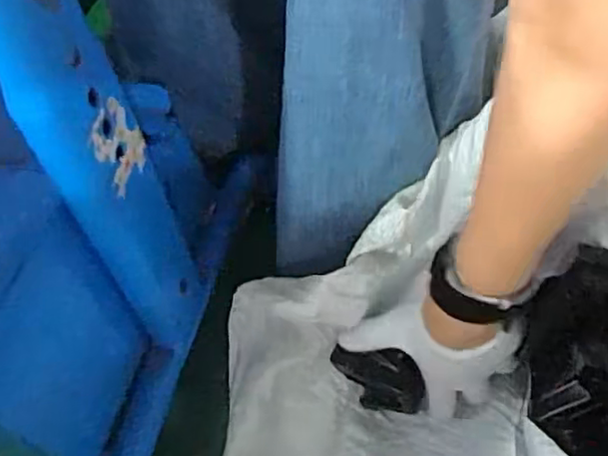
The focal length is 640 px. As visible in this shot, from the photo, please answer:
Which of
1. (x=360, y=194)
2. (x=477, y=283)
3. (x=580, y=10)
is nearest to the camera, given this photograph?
(x=580, y=10)

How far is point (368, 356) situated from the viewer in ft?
1.588

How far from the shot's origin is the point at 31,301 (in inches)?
24.76

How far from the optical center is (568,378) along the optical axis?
449 mm

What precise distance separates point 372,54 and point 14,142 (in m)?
0.478

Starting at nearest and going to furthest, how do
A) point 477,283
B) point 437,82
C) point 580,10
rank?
point 580,10, point 477,283, point 437,82

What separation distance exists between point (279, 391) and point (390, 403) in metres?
0.088

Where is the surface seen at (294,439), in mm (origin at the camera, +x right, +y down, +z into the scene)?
(-5, 164, 498)

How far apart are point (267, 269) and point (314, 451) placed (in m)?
0.210

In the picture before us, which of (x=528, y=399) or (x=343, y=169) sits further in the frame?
(x=528, y=399)

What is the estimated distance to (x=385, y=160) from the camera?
1.420 feet

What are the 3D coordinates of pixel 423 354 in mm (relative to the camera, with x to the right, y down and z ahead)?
(89, 93, 459)

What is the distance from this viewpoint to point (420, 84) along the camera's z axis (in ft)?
1.256

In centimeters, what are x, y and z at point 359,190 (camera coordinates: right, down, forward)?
(4.2, -2.7, 45.2)

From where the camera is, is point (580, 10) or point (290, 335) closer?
point (580, 10)

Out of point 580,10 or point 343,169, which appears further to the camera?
point 343,169

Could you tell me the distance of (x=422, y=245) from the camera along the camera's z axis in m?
0.484

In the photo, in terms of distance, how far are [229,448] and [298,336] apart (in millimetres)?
94

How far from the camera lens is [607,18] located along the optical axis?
0.218 meters

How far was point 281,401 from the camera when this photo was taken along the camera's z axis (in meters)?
0.498

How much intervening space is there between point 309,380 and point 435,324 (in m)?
0.140

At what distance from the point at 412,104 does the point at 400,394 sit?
8.45 inches

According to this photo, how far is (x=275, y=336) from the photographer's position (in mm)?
494
